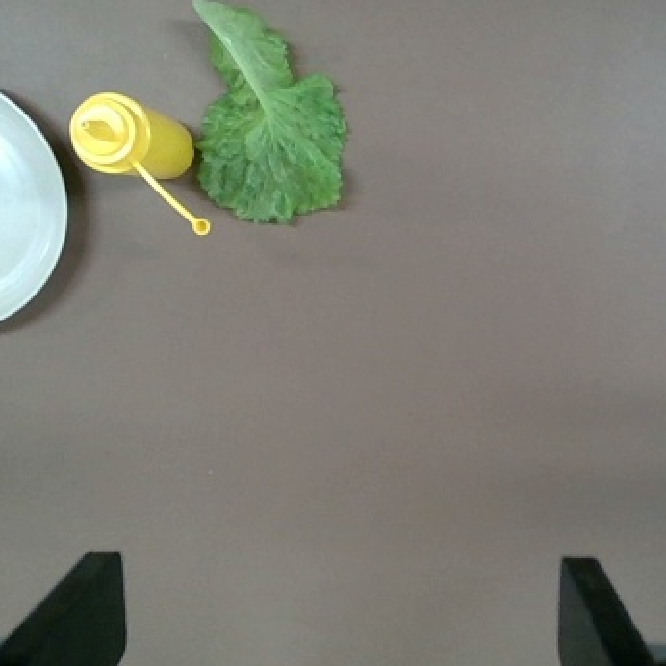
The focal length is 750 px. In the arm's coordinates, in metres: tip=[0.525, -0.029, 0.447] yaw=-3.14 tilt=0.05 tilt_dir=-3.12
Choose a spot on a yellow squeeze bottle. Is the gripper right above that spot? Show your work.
Yellow squeeze bottle: pixel (120, 137)
Spot straight below the gripper: (352, 313)
Offset right in the image ~ -0.133 m
Offset up in the image ~ 0.126 m
Image right, in the arm's axes = (cos(yaw), sin(yaw)) = (cos(-3.14), sin(-3.14)) = (-1.000, -0.002)
Image up, in the arm's axes = (-sin(yaw), cos(yaw)) = (0.002, -1.000)
Move = offset right * image right + offset up * image up = -0.133 * (-1.000, -0.002) + 0.126 * (0.002, -1.000) = (0.133, -0.126) m
New position = tip + move = (0.525, -0.029) + (0.133, -0.126) = (0.658, -0.155) m
Distance to move = sqrt(0.133**2 + (-0.126)**2) = 0.183 m
Lined up (within 0.02 m)? 0.183 >= 0.02, so no
